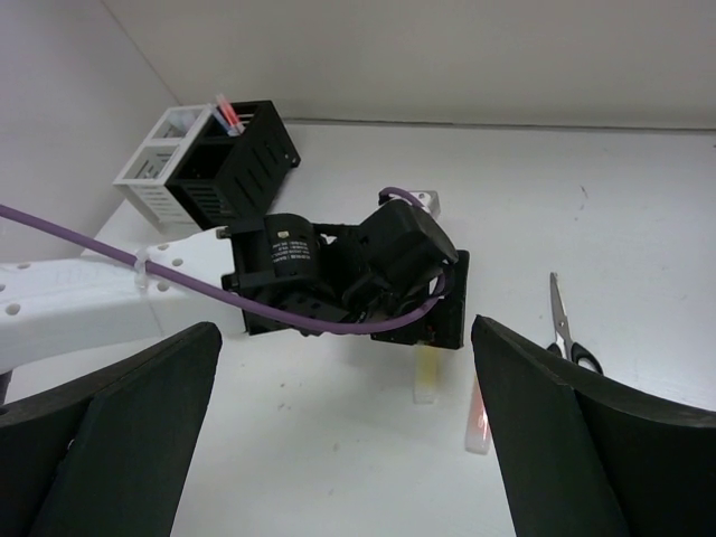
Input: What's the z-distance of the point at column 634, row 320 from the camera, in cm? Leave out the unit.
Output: 48.1
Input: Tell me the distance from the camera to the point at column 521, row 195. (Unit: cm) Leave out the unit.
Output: 62.0
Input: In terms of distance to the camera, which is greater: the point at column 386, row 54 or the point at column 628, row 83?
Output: point at column 386, row 54
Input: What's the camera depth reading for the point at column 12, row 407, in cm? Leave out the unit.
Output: 7.8
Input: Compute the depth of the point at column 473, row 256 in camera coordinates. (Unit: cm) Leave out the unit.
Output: 58.5
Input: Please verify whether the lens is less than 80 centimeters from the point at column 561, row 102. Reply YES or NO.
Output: YES
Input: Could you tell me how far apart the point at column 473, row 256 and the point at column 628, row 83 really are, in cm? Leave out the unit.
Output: 32.5
